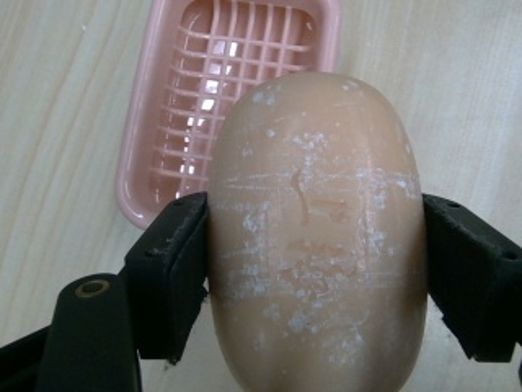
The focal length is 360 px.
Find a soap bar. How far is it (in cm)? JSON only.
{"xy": [317, 265], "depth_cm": 7.5}
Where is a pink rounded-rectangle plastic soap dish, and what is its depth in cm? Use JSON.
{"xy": [221, 44], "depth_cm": 17.2}
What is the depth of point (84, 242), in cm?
18.4
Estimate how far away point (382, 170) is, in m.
0.080
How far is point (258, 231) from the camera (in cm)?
7.8
